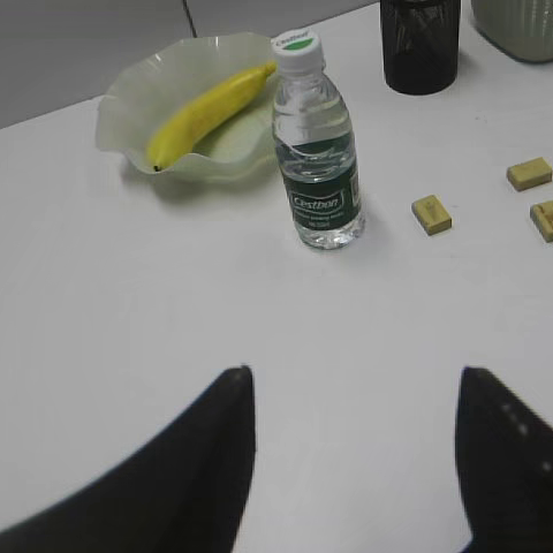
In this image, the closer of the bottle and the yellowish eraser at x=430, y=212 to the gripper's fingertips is the bottle.
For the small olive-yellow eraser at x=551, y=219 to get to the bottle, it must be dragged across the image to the left.
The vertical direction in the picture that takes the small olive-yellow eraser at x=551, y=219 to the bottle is up.
